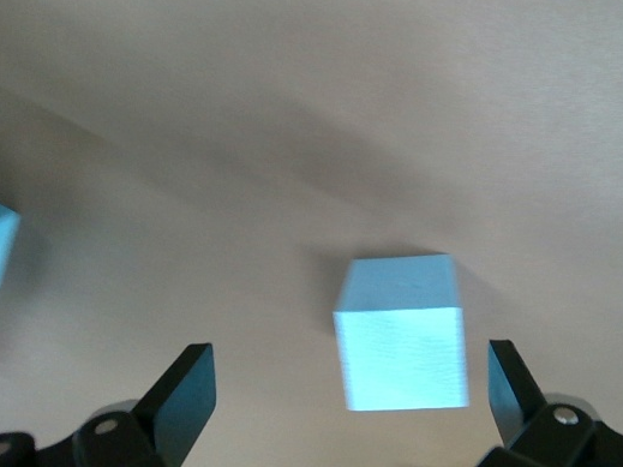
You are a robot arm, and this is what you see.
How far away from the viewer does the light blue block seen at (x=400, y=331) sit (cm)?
23.6 cm
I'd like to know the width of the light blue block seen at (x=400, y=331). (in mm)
64 mm
